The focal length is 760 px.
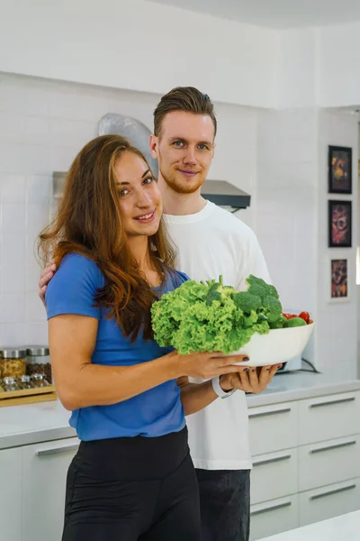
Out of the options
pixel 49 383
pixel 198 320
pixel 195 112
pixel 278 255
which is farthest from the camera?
pixel 278 255

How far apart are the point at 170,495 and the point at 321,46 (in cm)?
276

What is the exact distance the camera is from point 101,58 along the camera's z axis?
3.28 metres

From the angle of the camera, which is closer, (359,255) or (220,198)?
(220,198)

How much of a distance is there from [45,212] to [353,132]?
169 centimetres

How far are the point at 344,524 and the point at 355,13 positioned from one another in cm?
274

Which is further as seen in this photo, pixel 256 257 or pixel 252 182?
pixel 252 182

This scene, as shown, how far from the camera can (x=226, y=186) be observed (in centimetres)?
354

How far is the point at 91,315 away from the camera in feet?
5.06

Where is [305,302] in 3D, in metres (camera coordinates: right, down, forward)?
(0.63, 0.16, 3.83)

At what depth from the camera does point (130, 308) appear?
1602 mm

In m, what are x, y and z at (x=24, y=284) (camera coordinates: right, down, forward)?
(-0.67, 0.06, 3.25)

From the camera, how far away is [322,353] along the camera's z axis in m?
3.86

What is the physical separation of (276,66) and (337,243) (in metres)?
0.95

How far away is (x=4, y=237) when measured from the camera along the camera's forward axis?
3199 mm

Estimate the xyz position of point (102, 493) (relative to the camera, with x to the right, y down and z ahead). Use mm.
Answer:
(-159, 456, 1550)

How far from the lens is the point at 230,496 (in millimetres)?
2084

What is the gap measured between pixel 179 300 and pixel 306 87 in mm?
2566

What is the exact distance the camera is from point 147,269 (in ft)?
5.85

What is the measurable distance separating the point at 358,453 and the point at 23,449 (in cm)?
177

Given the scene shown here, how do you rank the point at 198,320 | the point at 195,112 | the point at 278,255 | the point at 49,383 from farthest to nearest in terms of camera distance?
1. the point at 278,255
2. the point at 49,383
3. the point at 195,112
4. the point at 198,320

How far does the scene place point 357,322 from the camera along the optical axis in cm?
445

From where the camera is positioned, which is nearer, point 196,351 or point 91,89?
point 196,351
